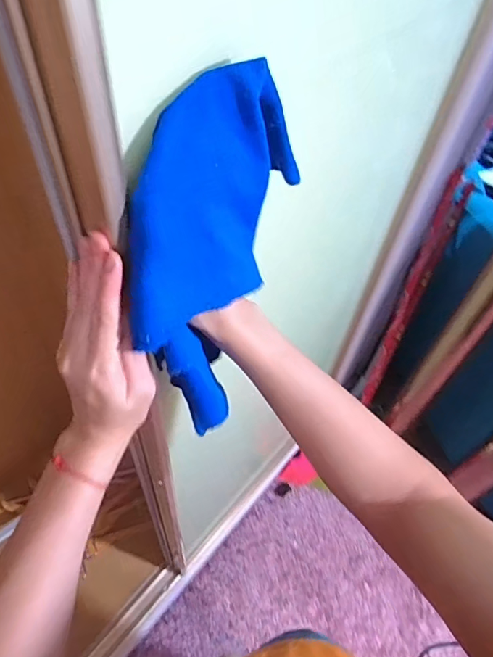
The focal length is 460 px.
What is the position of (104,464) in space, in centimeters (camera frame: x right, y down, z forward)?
(-11.0, 10.6, 35.6)

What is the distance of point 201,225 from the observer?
30.0cm

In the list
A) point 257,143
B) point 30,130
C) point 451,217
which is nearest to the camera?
point 30,130

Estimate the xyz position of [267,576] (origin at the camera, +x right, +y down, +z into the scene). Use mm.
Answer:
(61, 709, 1313)

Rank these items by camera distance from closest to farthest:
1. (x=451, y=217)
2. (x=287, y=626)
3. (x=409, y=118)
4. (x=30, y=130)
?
(x=30, y=130) < (x=409, y=118) < (x=451, y=217) < (x=287, y=626)

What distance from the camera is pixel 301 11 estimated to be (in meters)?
0.759

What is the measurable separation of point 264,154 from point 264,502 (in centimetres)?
130.3

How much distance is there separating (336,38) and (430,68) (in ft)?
0.569

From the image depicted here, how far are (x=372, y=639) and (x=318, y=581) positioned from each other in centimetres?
18.9

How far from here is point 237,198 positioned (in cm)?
30.7

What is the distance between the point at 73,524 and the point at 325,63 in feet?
2.624

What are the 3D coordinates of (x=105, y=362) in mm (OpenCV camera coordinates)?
(-96, 23, 311)

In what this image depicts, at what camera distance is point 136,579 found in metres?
1.229

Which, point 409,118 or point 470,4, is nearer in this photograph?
point 470,4

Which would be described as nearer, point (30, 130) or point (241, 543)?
point (30, 130)

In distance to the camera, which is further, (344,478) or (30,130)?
(344,478)

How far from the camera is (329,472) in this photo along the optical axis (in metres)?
0.395

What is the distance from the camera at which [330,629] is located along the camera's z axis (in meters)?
1.243

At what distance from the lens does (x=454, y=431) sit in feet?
4.361

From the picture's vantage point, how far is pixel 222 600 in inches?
50.05

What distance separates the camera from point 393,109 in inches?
30.17

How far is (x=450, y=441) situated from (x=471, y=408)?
0.163m

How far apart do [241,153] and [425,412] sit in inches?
49.28
